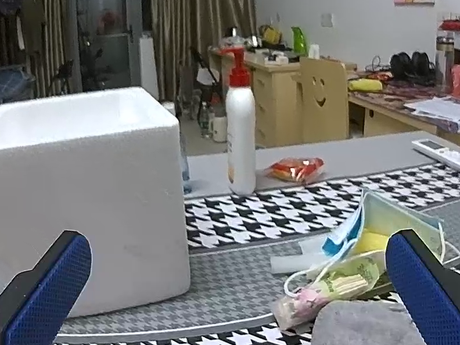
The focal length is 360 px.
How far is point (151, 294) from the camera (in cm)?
28.0
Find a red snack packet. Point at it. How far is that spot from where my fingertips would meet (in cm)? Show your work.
Where the fingertips would meet: at (236, 222), depth ≈ 13.1 cm
Red snack packet: at (294, 171), depth ≈ 52.4 cm
Ahead = object depth − fingertip depth = 52.4 − 13.1 = 39.3 cm
Right of the fingertips ≈ 8.5 cm
Down from the fingertips ≈ 2.8 cm
Distance = √(ahead² + right² + down²) = √(39.3² + 8.5² + 2.8²) = 40.3 cm
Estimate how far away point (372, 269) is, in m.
0.273
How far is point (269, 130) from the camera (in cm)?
213.4
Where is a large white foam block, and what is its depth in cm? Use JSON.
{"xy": [90, 165], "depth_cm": 23.3}
